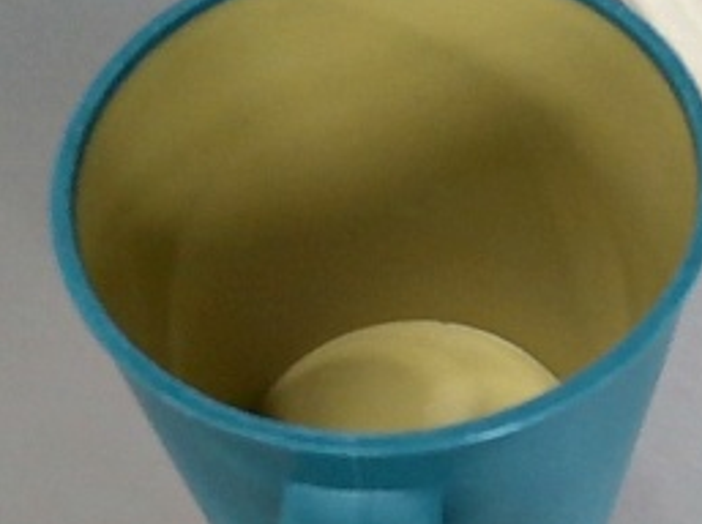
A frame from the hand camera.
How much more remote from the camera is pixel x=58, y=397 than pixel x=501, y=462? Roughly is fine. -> Approximately 12 in.
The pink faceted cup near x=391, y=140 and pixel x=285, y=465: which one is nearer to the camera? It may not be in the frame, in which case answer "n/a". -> n/a
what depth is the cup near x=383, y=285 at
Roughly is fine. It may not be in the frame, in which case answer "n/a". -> Approximately 8 in.
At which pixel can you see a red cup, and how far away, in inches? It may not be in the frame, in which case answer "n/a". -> n/a
